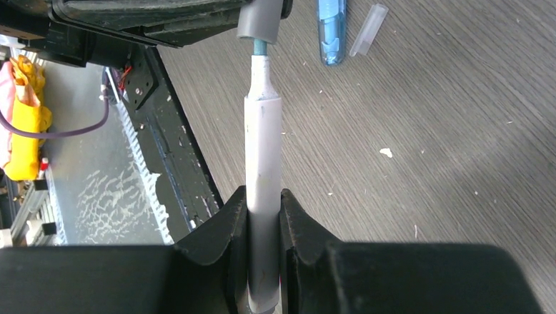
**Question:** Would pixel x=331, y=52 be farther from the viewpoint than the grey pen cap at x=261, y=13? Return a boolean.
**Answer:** True

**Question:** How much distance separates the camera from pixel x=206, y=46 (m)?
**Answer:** 0.386

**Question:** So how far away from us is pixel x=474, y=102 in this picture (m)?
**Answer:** 0.216

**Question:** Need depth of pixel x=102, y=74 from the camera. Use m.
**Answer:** 0.544

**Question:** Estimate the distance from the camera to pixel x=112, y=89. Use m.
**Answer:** 0.526

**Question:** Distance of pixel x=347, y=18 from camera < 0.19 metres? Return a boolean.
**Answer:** False

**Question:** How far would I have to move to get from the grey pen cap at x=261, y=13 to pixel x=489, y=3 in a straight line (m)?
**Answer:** 0.203

